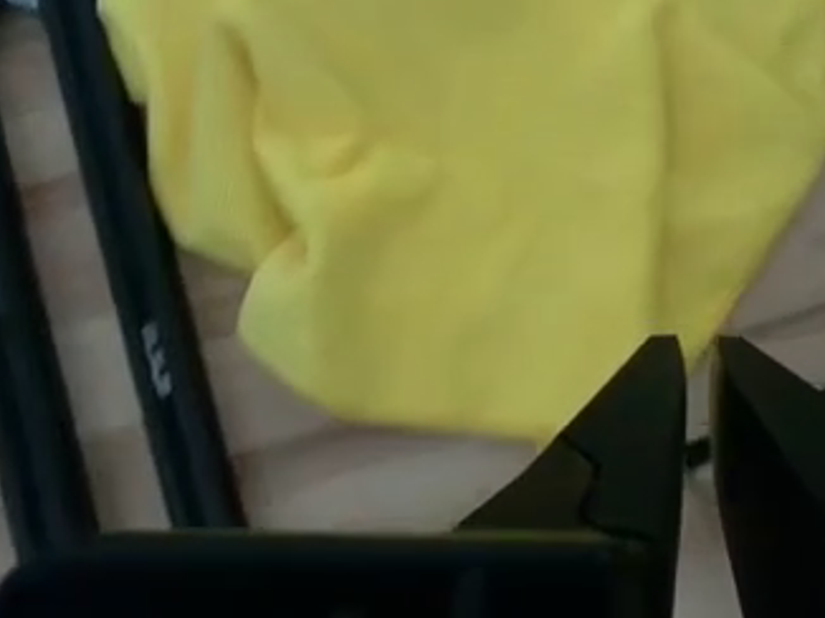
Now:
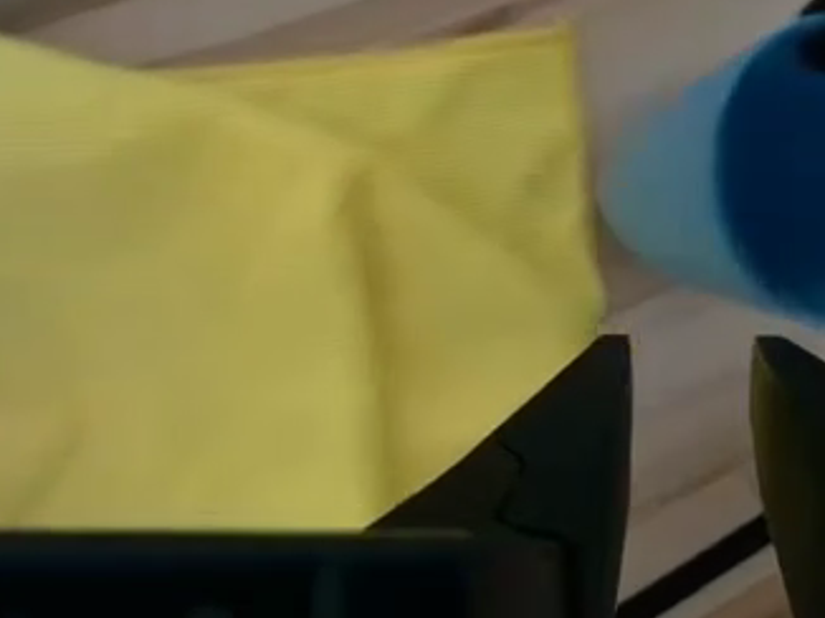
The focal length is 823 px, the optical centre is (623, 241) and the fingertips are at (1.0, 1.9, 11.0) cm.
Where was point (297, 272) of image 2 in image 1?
[614, 75]
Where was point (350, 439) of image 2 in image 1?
[639, 202]
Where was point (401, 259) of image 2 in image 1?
[688, 78]
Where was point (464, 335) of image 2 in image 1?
[730, 140]
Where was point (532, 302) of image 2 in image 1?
[786, 120]
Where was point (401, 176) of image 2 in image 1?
[694, 16]
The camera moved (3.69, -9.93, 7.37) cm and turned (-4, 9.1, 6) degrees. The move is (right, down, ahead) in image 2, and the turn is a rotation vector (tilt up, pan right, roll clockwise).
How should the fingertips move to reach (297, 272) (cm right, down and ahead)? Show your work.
Same point in image 1: (614, 75)
Lens distortion: small
Without the rotation = (614, 75) rotated by (4, -9.1, -6) degrees = (460, 20)
Parallax in y = 20 - 272 = -252 px
Pixels from centre = 20 - 241 = -221 px
Depth = (focal length × move down - pixels from centre × move ahead) / parallax = (823 × (-9.93) - (-221) × 7.37) / (-252) = (-8172.39 - (-1628.77)) / (-252) = -6543.62 / (-252) = 26.0 cm
Right of the camera = (x - centre x) × depth / focal length = (297 - 623) × 26.0 / 823 = -10.3 cm
Down from the camera = (y - centre y) × depth / focal length = (272 - 241) × 26.0 / 823 = 1.0 cm
From the fingertips = (right, down, depth) - fingertips = (-10.3, 1.0, 26.0) - (1.0, 1.9, 11.0) = (-11.3, -0.9, 15.0) cm
Would the fingertips close on that exact spot? no
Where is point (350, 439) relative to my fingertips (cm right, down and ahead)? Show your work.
Same point in image 1: (639, 202)
Lens distortion: small
Without the rotation = (639, 202) rotated by (4, -9.1, -6) degrees = (500, 149)
Parallax in y = 149 - 439 = -290 px
Pixels from centre = 149 - 241 = -92 px
Depth = (focal length × move down - pixels from centre × move ahead) / parallax = (823 × (-9.93) - (-92) × 7.37) / (-290) = (-8172.39 - (-678.04)) / (-290) = -7494.35 / (-290) = 25.8 cm
Right of the camera = (x - centre x) × depth / focal length = (350 - 623) × 25.8 / 823 = -8.6 cm
Down from the camera = (y - centre y) × depth / focal length = (439 - 241) × 25.8 / 823 = 6.2 cm
From the fingertips = (right, down, depth) - fingertips = (-8.6, 6.2, 25.8) - (1.0, 1.9, 11.0) = (-9.6, 4.3, 14.8) cm
Would the fingertips close on that exact spot? no
